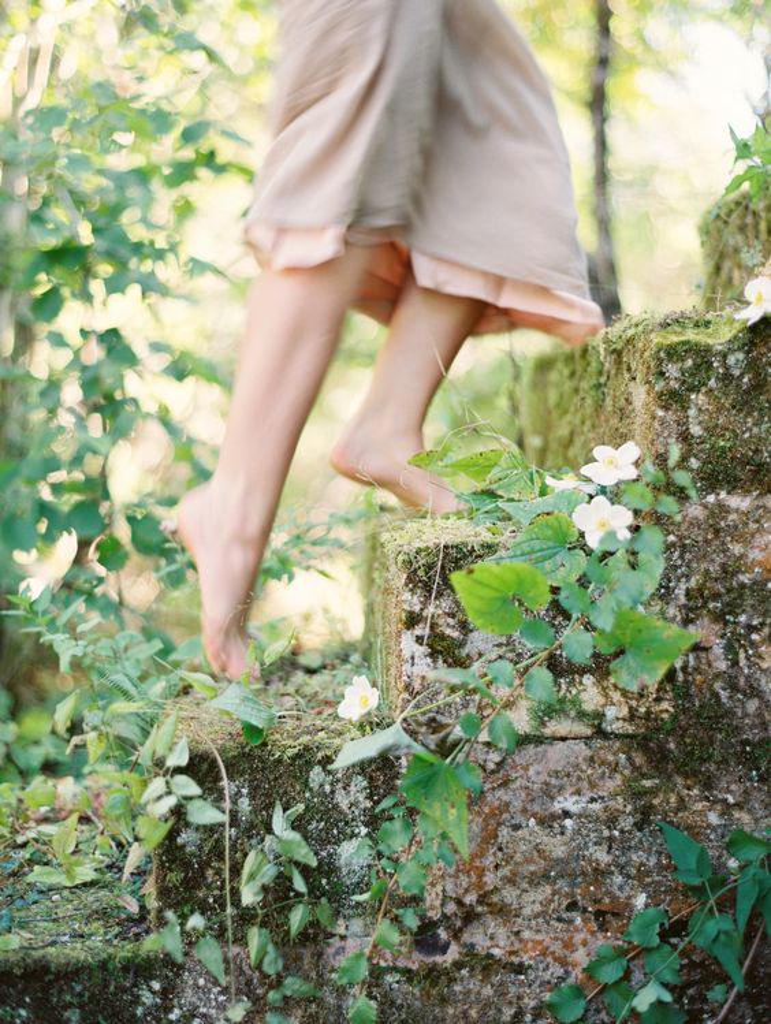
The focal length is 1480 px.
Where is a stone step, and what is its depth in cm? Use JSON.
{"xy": [592, 696], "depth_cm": 152.8}
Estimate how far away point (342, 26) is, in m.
1.76
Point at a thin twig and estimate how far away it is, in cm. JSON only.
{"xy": [226, 860], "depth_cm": 149.5}
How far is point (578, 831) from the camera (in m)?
1.53
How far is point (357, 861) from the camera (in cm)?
153.4
